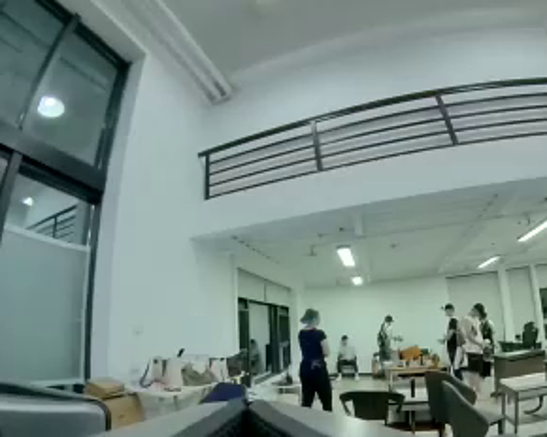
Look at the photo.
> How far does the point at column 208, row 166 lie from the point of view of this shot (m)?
It's 4.08 meters away.
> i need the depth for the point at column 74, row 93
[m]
The camera is 2.64 meters from the point at column 74, row 93.
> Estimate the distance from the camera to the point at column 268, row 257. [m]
Around 5.71 meters.
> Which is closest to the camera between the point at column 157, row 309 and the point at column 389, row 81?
the point at column 157, row 309
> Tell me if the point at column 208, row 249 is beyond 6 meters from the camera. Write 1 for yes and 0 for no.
0
